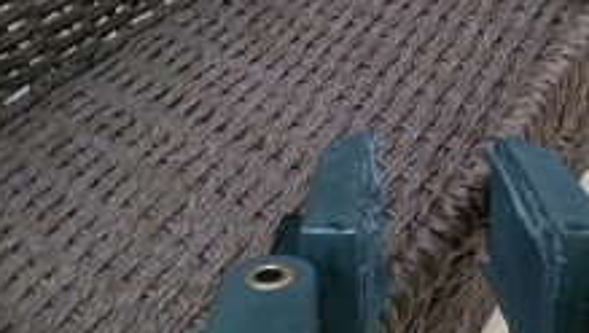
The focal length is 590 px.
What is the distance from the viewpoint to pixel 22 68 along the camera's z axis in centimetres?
30.8

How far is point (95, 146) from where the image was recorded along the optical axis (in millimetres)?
294

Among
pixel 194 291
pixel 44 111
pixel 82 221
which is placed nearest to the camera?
pixel 194 291

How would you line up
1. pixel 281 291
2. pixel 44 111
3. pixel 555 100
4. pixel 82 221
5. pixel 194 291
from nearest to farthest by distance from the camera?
pixel 281 291 → pixel 555 100 → pixel 194 291 → pixel 82 221 → pixel 44 111

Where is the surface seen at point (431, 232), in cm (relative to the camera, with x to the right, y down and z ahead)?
(2.4, 1.1, 9.8)

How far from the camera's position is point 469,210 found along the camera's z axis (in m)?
0.107

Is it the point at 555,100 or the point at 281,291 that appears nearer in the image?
the point at 281,291

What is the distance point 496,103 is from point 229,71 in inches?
5.45

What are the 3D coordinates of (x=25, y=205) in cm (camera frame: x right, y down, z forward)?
(-11.6, 1.7, 27.6)

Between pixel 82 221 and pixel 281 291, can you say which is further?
pixel 82 221

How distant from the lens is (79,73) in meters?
0.329

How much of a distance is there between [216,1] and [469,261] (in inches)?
10.53

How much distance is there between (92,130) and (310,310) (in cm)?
25.7

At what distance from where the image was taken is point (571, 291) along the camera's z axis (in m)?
0.071

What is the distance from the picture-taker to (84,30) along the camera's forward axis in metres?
0.324

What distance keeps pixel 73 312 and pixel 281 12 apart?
192 mm

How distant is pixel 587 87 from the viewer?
0.537 feet

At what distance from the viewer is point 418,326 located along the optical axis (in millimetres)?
110

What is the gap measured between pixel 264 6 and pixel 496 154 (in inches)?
10.36

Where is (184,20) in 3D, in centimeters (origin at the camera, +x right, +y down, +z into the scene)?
(-6.2, -8.5, 34.8)

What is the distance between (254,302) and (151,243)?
193mm

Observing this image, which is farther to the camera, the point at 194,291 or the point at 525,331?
the point at 194,291

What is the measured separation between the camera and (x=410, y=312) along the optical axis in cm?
9.6
